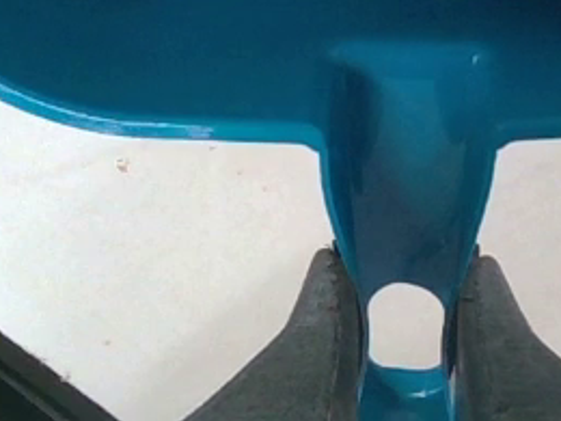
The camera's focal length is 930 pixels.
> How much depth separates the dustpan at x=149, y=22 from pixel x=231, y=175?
approximately 166 mm
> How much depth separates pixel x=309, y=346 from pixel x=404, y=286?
approximately 23 mm
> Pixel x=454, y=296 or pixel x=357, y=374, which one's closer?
pixel x=357, y=374
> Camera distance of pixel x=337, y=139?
approximately 109 mm
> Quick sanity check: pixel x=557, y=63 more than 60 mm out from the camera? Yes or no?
yes
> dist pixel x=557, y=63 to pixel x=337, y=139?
approximately 27 mm
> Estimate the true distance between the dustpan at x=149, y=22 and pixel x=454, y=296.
approximately 53 mm
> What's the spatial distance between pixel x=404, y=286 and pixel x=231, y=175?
approximately 157 mm
